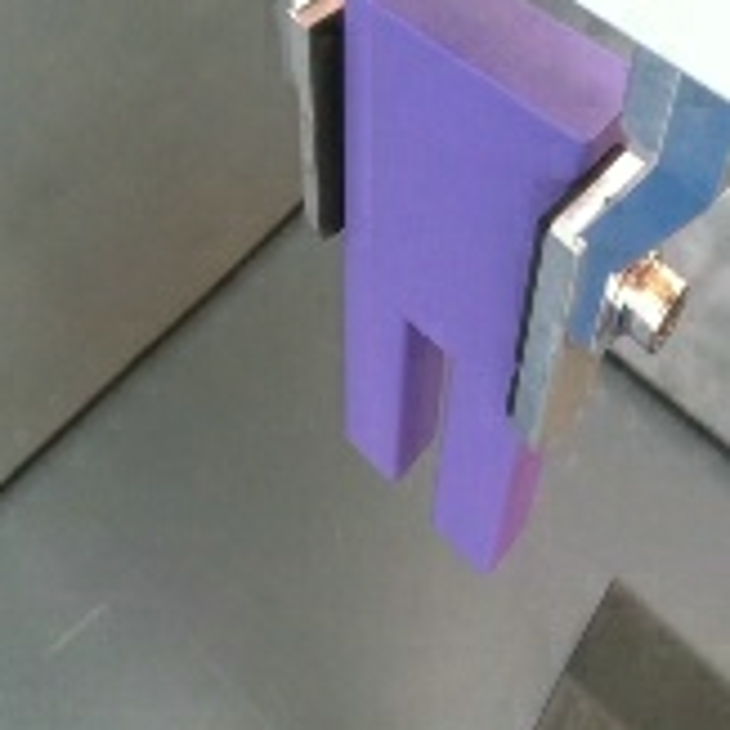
Q: How far is the spot at pixel <360, 338> from me, looking through this camera? A rough figure will do.
A: ~18 centimeters.
Q: How far is the spot at pixel <194, 261> from me, looking through this camera? A rough figure will do.
A: ~40 centimeters.
Q: How far is the spot at pixel <248, 315> from me, looking through this camera? A rough figure will do.
A: ~41 centimeters.
Q: How far is the spot at pixel <338, 436> from me, looking through this camera? A rough figure will do.
A: ~38 centimeters.
Q: How far is the spot at pixel <347, 718> from me, looking through this camera? A rough figure will do.
A: ~31 centimeters.
